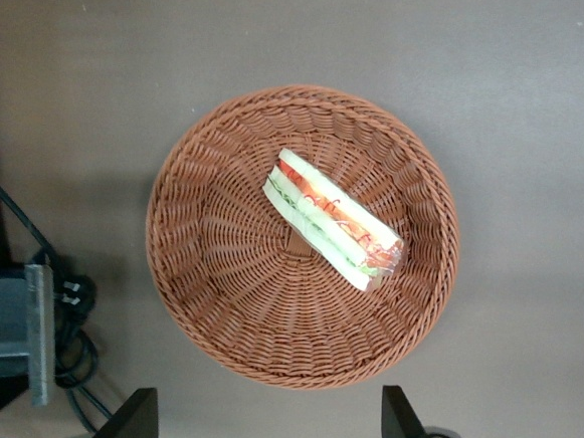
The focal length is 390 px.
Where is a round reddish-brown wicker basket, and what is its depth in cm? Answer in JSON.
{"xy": [259, 301], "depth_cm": 41.9}
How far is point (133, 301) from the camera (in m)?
0.448
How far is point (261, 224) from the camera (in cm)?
39.4
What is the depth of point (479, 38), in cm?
35.9
